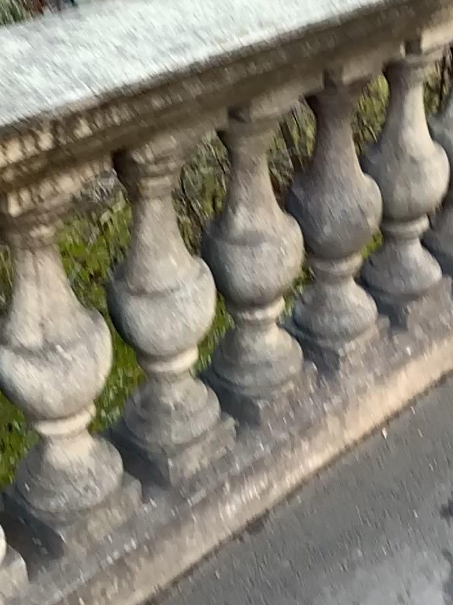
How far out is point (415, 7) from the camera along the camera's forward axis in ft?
6.60

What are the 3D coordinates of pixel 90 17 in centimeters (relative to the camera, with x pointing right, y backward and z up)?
(-22, -173, 47)

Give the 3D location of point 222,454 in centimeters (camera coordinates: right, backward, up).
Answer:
(-1, -212, -29)

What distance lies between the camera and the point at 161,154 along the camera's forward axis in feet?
5.82

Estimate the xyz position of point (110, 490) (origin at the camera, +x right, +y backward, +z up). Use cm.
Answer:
(-21, -196, -34)

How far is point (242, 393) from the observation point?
217cm

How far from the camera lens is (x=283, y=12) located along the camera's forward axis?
68.7 inches

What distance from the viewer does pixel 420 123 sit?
2389 millimetres

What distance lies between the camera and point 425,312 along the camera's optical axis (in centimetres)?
255

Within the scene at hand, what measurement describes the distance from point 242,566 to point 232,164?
0.78 meters

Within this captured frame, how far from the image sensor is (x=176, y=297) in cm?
191

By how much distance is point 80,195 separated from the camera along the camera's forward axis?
5.41ft

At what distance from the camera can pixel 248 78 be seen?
1713mm
